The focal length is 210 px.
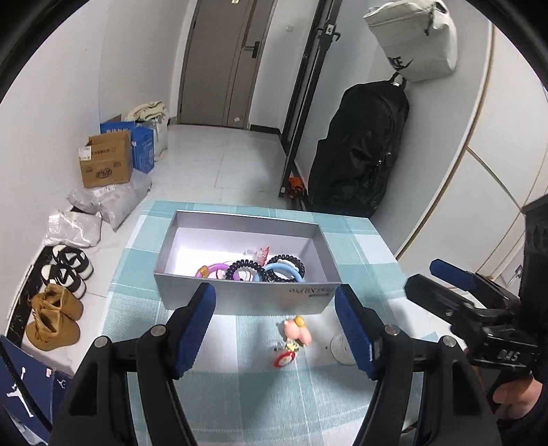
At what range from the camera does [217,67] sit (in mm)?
1791

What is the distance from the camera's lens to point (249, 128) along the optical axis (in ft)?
7.586

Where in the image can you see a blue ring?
[286,270]

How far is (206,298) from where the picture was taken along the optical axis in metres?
0.099

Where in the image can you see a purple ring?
(216, 267)

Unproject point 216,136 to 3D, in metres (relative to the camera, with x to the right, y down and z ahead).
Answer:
(-0.566, -0.857, 1.938)

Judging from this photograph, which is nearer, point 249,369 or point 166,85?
point 249,369

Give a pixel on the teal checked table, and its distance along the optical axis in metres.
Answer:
[260, 407], 0.136 metres

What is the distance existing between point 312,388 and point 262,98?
2485 millimetres

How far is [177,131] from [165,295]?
2.184 m

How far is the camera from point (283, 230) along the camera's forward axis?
0.269 meters

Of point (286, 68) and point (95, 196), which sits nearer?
point (95, 196)

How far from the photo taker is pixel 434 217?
0.429m

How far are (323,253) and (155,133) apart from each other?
1.366 meters

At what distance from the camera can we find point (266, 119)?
2265 mm

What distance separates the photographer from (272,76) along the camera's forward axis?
1.931 metres

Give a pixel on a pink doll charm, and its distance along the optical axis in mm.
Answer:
[297,333], 190 mm

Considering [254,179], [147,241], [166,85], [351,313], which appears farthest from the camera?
[166,85]

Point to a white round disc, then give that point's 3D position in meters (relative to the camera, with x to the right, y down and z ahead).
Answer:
(340,348), at (0.074, 0.137, 0.197)

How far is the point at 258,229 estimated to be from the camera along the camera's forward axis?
0.263 m

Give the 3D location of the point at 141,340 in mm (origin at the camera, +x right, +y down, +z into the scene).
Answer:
(-50, 43, 59)

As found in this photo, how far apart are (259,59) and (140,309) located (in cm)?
244.4

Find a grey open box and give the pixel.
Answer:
(191,286)
